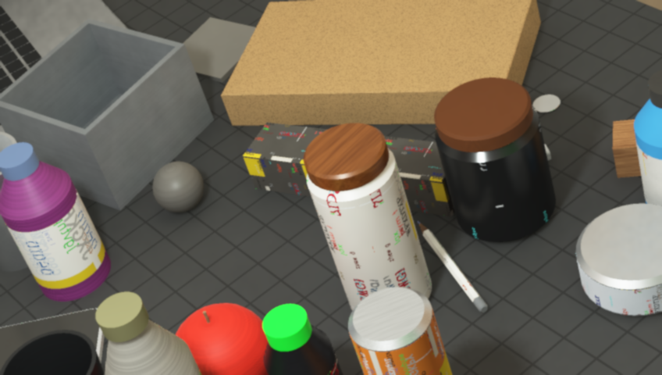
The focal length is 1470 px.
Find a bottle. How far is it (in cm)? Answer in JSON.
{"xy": [51, 226], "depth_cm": 114.6}
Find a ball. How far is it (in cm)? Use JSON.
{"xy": [178, 187], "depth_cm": 121.4}
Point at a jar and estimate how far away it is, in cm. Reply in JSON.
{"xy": [494, 159], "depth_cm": 105.8}
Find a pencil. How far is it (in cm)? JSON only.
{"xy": [453, 269], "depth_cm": 110.0}
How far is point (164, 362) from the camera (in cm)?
91.4
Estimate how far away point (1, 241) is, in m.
1.213
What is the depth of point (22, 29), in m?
1.513
